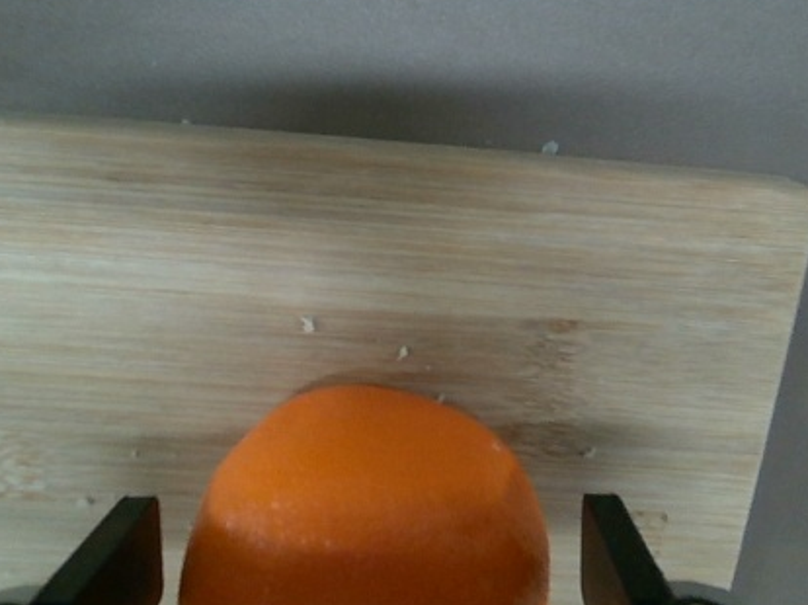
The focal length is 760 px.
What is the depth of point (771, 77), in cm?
17.3
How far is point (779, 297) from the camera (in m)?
0.17
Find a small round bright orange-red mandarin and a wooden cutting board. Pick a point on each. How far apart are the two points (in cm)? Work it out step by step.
Small round bright orange-red mandarin: at (367, 547), depth ≈ 13.1 cm
Wooden cutting board: at (47, 313), depth ≈ 16.8 cm
Gap across the image ≈ 8.3 cm
Depth gap = 16.8 − 13.1 = 3.7 cm
Distance = √(gap across the image² + depth gap²) = √(8.3² + 3.7²) = 9.1 cm
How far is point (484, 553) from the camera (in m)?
0.14
